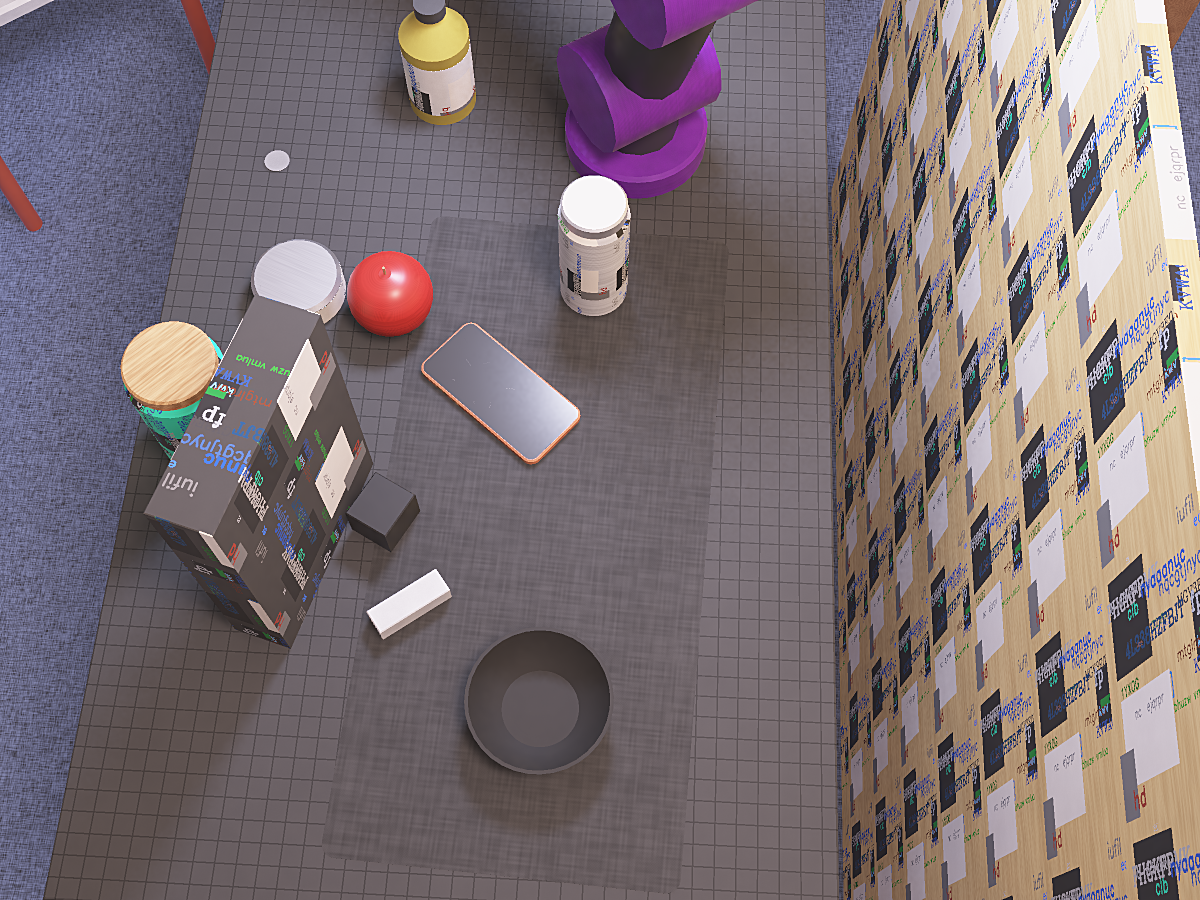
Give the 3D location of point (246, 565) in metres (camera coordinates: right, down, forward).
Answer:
(-0.261, 0.085, 1.047)

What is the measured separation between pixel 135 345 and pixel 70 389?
1175 mm

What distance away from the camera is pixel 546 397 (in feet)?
4.292

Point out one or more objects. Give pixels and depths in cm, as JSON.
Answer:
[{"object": "coin", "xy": [277, 161], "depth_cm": 141.9}]

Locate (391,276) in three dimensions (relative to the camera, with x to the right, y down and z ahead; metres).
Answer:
(-0.189, -0.157, 1.284)

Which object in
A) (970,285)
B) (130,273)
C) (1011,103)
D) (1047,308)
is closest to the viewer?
(1047,308)

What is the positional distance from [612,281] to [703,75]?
209 millimetres

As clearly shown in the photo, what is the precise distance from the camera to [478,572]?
1.248 metres

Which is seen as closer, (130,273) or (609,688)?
(609,688)

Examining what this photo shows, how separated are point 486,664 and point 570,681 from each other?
7.4cm

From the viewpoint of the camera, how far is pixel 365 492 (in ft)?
4.048

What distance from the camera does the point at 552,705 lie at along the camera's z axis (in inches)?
47.10

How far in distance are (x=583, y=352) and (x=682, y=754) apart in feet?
1.271

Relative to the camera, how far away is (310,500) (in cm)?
114.6

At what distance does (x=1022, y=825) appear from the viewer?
3.723 feet

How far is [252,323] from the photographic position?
40.61 inches

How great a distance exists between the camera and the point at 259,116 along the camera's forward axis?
1.444 meters

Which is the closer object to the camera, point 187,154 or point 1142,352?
point 1142,352
